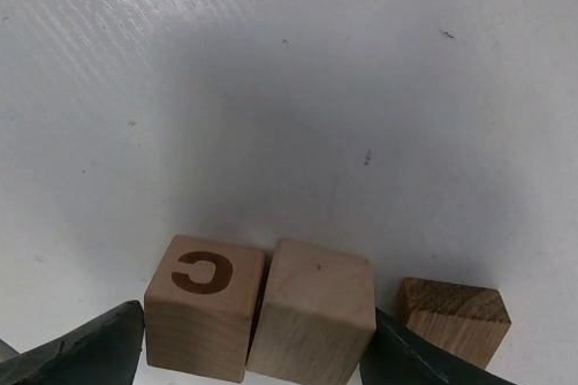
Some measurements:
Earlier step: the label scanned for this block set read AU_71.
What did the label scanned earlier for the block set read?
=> AU_71
Measure the width of the plain block near (310, 315) from the image. Report lengths in centimeters. Reply in plain English.
=> Edge to edge, the plain block near (310, 315) spans 3.0 centimetres.
What's the depth to the plain block near (310, 315) (centimeters)? Reply in plain English.
=> The distance between the lens and the plain block near (310, 315) is 11.9 centimetres.
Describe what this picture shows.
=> Two light wooden blocks, one marked with a dark curved letter, sit side by side between dark gripper fingers on a whitish surface, with another wooden block to the right.
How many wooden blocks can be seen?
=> Three
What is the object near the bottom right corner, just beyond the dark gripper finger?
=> A brown wooden block
